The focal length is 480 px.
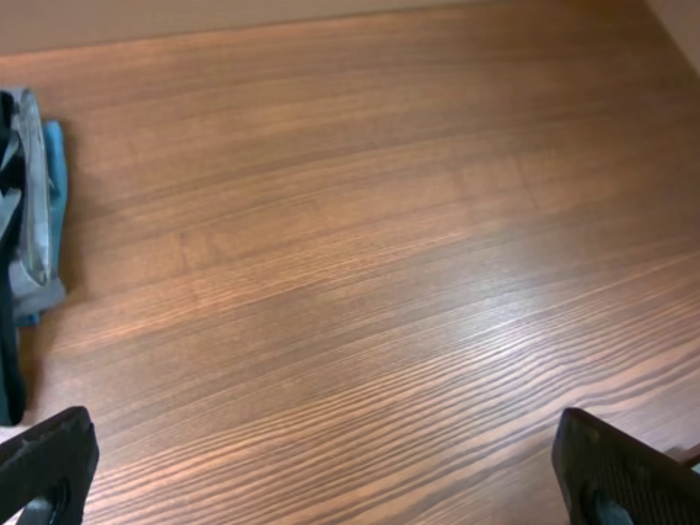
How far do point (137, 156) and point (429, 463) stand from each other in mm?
474

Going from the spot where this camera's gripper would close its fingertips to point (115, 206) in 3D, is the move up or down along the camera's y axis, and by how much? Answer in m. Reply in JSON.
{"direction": "up", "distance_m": 0.096}

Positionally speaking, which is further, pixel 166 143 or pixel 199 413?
pixel 166 143

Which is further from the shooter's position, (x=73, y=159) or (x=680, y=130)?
(x=680, y=130)

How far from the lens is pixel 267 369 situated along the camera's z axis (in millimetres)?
495

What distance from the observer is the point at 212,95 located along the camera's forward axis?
0.596m

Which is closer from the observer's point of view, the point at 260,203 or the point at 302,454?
the point at 302,454

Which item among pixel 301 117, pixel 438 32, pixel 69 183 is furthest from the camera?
pixel 438 32

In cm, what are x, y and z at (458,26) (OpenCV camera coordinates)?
(17.2, -37.5, 75.8)

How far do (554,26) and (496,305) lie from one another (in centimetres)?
53.5

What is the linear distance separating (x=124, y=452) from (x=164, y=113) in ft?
1.271

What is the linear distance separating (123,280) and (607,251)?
0.627m

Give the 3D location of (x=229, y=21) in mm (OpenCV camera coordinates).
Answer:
(-163, -327, 632)

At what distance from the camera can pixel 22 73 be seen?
0.540 m

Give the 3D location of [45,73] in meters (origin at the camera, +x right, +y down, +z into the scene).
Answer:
(-0.365, -0.227, 0.548)

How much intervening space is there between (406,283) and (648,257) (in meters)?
0.377

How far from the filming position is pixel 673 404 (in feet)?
2.006

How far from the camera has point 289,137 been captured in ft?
1.980

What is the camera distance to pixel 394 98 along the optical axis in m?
0.672

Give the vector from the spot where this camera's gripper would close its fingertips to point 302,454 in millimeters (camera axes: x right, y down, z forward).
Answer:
(-43, 160, 380)

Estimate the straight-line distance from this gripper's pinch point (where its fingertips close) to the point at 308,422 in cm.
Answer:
41.6

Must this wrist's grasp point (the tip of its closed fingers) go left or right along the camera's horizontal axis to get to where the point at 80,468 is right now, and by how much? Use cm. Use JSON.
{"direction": "left", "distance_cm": 4.6}

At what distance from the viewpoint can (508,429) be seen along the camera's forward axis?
542 millimetres

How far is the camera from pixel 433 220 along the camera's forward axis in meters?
0.615

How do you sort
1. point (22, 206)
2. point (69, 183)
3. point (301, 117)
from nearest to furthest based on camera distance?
point (22, 206)
point (69, 183)
point (301, 117)

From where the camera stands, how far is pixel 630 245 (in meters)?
0.687

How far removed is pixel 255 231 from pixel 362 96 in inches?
10.05
